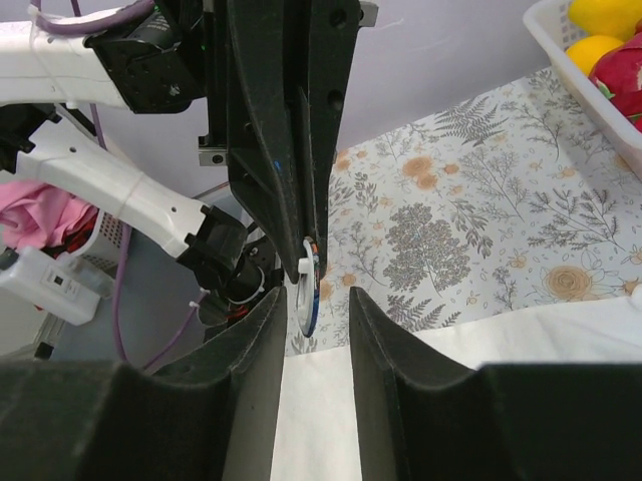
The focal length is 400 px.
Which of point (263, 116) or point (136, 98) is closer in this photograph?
point (263, 116)

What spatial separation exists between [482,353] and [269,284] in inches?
12.11

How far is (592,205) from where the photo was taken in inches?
17.14

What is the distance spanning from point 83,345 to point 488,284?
0.687 metres

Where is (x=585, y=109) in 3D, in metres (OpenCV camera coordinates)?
(0.345, -0.177, 0.508)

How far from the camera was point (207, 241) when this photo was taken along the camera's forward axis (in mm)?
483

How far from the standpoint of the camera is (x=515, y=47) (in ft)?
2.122

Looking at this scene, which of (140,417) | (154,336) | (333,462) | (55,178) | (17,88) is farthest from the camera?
(154,336)

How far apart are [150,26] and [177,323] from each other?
46.9 cm

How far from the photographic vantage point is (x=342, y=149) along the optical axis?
0.787 m

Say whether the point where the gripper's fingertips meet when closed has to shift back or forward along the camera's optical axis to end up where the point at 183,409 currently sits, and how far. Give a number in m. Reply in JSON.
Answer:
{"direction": "back", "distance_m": 0.104}

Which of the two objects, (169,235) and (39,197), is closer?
(169,235)

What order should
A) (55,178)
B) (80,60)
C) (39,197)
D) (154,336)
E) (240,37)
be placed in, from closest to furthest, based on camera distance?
(240,37), (80,60), (55,178), (154,336), (39,197)

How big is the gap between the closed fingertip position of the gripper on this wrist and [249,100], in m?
0.086

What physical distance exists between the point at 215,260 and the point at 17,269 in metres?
0.407

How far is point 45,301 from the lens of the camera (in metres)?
0.688

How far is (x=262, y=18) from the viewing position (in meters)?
0.155

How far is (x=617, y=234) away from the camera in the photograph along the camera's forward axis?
40.3 centimetres

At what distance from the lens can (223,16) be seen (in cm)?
16.5

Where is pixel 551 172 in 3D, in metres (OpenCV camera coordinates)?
(0.286, -0.090, 0.487)

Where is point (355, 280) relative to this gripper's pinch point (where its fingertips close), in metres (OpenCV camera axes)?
(0.046, 0.027, 0.370)

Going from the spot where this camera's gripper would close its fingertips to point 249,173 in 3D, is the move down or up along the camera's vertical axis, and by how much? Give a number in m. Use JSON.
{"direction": "up", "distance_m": 0.057}

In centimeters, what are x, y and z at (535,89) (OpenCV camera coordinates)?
(32.5, -23.6, 59.2)

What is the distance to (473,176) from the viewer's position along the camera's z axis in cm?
53.8

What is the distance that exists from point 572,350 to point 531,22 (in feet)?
1.410

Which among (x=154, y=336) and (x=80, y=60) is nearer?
(x=80, y=60)

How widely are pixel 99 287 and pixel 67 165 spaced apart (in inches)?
16.63
